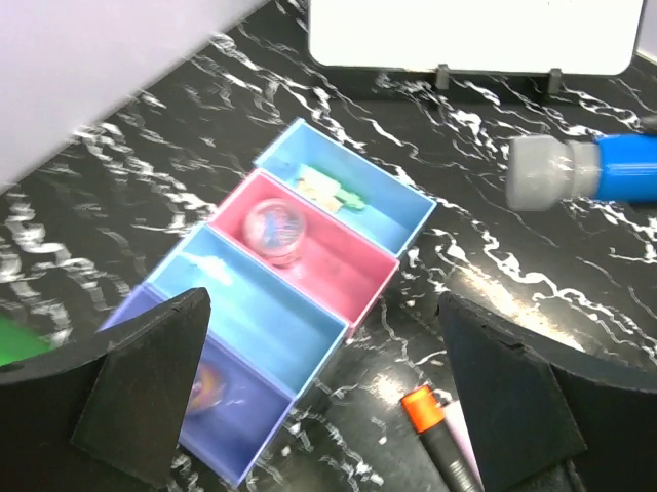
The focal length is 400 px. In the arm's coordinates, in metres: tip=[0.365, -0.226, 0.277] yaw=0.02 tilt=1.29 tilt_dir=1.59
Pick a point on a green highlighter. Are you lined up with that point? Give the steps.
Green highlighter: pixel (18, 343)
Going straight down, the gripper lands at: (325, 380)
Offset right in the image ≈ -0.308 m
Offset up in the image ≈ 0.029 m
Image right, in the arm's axes = (cos(yaw), sin(yaw)) = (cos(0.02), sin(0.02)) = (1.000, 0.020)
Image up, in the arm's axes = (-sin(yaw), cos(yaw)) = (-0.020, 1.000)
Move = offset right × image right + offset up × image up = -0.308 × (1.000, 0.020) + 0.029 × (-0.020, 1.000) = (-0.309, 0.023) m
Target = tip + move = (0.365, -0.226) + (-0.309, 0.023) = (0.056, -0.203) m
Distance to move = √((-0.309)² + 0.023²) = 0.310 m
Lined up (within 0.02 m)? 0.310 ≥ 0.02, so no
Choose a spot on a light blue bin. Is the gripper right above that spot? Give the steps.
Light blue bin: pixel (395, 214)
Going straight down, the gripper lands at: (325, 380)
Offset right in the image ≈ 0.074 m
Offset up in the image ≈ 0.174 m
Image right, in the arm's axes = (cos(yaw), sin(yaw)) = (cos(0.02), sin(0.02)) = (1.000, 0.020)
Image up, in the arm's axes = (-sin(yaw), cos(yaw)) = (-0.020, 1.000)
Move = offset right × image right + offset up × image up = 0.074 × (1.000, 0.020) + 0.174 × (-0.020, 1.000) = (0.071, 0.175) m
Target = tip + move = (0.365, -0.226) + (0.071, 0.175) = (0.436, -0.051) m
Distance to move = √(0.071² + 0.175²) = 0.189 m
Lined up (within 0.02 m)? 0.189 ≥ 0.02, so no
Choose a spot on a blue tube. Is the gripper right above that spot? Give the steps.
Blue tube: pixel (628, 156)
Going straight down, the gripper lands at: (325, 380)
Offset right in the image ≈ 0.119 m
Offset up in the image ≈ 0.057 m
Image right, in the arm's axes = (cos(yaw), sin(yaw)) = (cos(0.02), sin(0.02)) = (1.000, 0.020)
Image up, in the arm's axes = (-sin(yaw), cos(yaw)) = (-0.020, 1.000)
Move = offset right × image right + offset up × image up = 0.119 × (1.000, 0.020) + 0.057 × (-0.020, 1.000) = (0.118, 0.059) m
Target = tip + move = (0.365, -0.226) + (0.118, 0.059) = (0.483, -0.167) m
Distance to move = √(0.118² + 0.059²) = 0.132 m
Lined up (within 0.02 m)? 0.132 ≥ 0.02, so no
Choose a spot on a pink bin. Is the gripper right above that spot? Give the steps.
Pink bin: pixel (341, 271)
Going straight down, the gripper lands at: (325, 380)
Offset right in the image ≈ 0.015 m
Offset up in the image ≈ 0.113 m
Image right, in the arm's axes = (cos(yaw), sin(yaw)) = (cos(0.02), sin(0.02)) = (1.000, 0.020)
Image up, in the arm's axes = (-sin(yaw), cos(yaw)) = (-0.020, 1.000)
Move = offset right × image right + offset up × image up = 0.015 × (1.000, 0.020) + 0.113 × (-0.020, 1.000) = (0.013, 0.113) m
Target = tip + move = (0.365, -0.226) + (0.013, 0.113) = (0.378, -0.113) m
Distance to move = √(0.013² + 0.113²) = 0.114 m
Lined up (within 0.02 m)? 0.114 ≥ 0.02, so no
